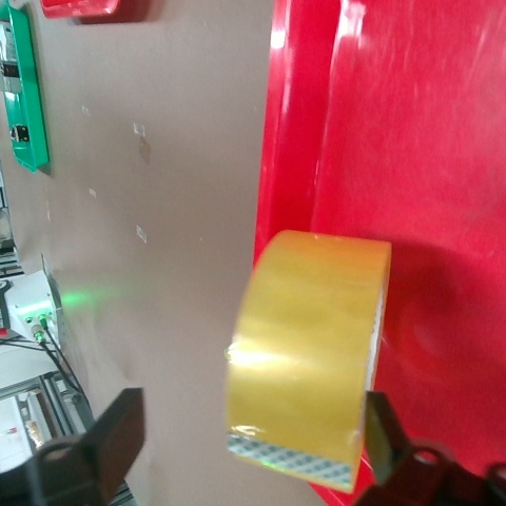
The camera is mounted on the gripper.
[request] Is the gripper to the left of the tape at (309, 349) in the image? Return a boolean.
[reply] true
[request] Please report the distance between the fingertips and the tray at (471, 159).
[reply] 5.6 inches
